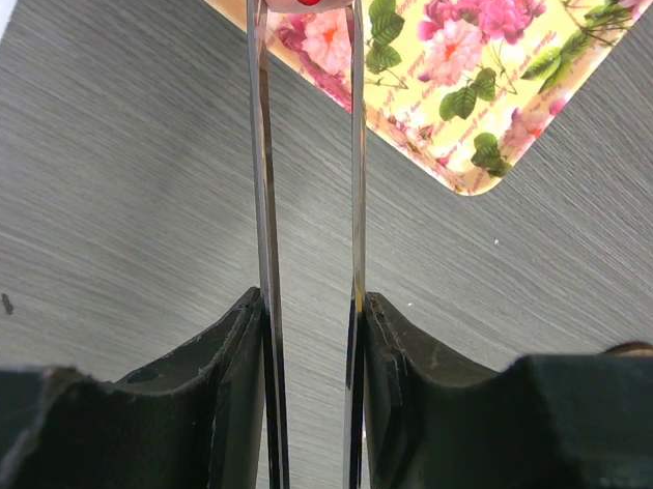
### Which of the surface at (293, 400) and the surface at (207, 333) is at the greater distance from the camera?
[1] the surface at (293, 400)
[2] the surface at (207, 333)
1

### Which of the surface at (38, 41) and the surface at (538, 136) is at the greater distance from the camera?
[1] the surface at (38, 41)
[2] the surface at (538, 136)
2

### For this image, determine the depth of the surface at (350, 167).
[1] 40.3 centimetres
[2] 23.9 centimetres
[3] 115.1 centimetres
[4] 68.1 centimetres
2

